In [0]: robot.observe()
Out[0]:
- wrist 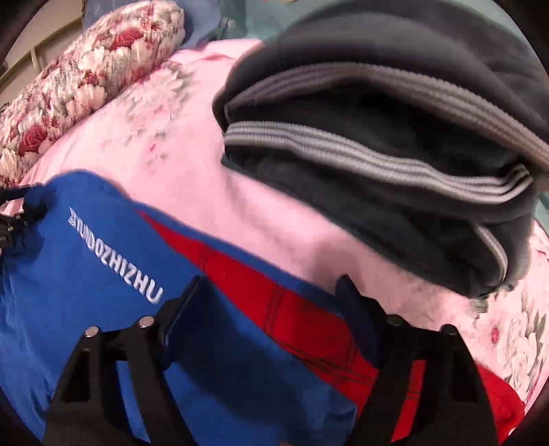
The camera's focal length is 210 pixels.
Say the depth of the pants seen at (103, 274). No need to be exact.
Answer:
11cm
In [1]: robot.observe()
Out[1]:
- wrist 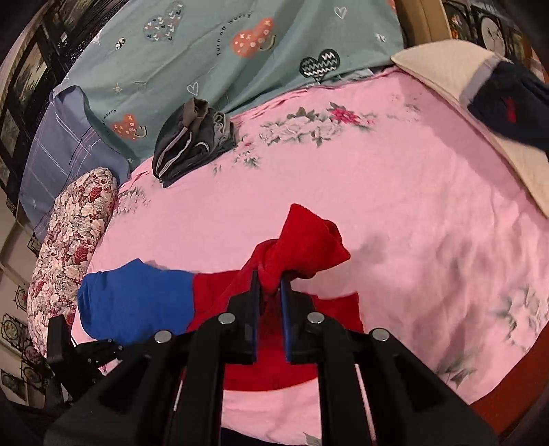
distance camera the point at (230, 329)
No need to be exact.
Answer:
7cm
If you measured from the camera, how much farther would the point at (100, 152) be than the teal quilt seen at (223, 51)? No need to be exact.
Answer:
18cm
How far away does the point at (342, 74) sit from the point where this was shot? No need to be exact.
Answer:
53cm
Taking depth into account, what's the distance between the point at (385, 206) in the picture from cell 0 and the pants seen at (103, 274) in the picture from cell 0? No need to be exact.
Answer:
18cm
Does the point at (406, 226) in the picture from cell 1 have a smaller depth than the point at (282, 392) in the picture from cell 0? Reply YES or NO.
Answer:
NO
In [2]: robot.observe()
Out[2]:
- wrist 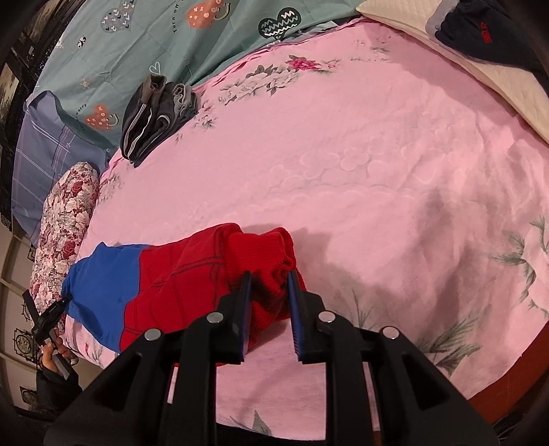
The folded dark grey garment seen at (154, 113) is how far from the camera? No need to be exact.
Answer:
42cm
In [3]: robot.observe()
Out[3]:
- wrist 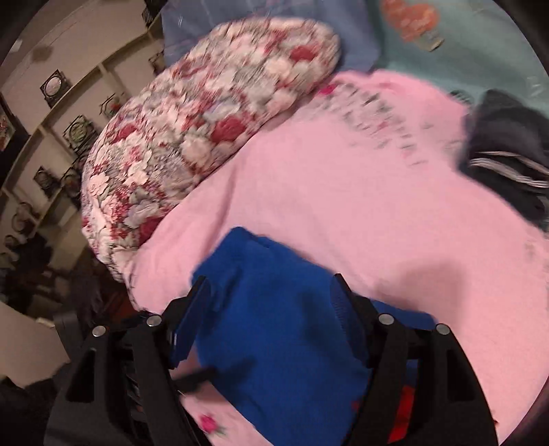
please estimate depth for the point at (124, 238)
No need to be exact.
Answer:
34cm
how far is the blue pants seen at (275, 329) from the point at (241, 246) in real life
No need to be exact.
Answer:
10cm
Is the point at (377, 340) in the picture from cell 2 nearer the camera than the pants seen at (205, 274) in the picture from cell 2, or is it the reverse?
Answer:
the point at (377, 340) in the picture from cell 2
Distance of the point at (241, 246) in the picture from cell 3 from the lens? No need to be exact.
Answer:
25cm
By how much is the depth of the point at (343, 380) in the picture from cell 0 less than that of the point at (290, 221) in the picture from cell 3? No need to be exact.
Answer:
22cm
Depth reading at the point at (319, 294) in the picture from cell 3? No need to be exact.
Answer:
22cm
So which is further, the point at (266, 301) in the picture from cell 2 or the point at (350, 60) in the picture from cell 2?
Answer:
the point at (350, 60) in the picture from cell 2
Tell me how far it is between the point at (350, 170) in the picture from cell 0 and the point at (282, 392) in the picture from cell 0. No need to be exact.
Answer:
11cm
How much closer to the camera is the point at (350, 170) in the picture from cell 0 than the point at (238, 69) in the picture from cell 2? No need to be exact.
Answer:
41cm
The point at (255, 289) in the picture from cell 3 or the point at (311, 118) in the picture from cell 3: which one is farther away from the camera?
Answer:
the point at (311, 118) in the picture from cell 3
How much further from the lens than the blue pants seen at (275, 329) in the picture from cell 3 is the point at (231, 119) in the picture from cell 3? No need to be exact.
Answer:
17cm
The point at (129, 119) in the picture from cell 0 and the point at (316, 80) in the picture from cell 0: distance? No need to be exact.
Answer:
28cm
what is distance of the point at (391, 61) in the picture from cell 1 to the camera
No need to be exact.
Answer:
47cm
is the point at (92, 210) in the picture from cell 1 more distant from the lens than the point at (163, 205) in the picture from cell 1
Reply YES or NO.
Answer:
YES
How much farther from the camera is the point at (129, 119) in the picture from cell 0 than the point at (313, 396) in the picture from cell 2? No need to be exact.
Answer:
13cm
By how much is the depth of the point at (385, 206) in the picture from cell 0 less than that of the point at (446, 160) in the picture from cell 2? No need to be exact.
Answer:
5cm
